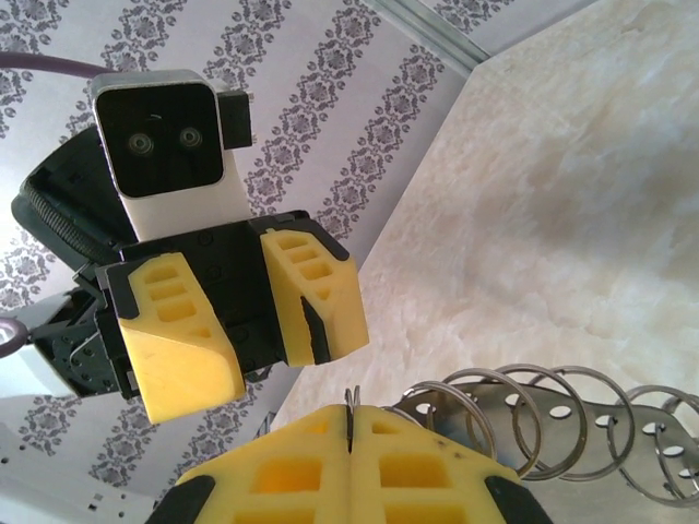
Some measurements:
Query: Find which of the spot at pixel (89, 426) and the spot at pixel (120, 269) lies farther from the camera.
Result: the spot at pixel (89, 426)
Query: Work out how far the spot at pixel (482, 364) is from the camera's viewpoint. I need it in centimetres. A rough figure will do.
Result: 33 cm
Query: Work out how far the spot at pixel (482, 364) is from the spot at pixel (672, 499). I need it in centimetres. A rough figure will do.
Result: 16 cm
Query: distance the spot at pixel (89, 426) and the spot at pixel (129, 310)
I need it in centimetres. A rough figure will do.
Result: 78 cm
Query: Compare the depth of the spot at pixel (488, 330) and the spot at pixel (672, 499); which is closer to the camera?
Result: the spot at pixel (672, 499)
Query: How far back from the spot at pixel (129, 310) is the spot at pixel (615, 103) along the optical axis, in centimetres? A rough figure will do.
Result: 21 cm
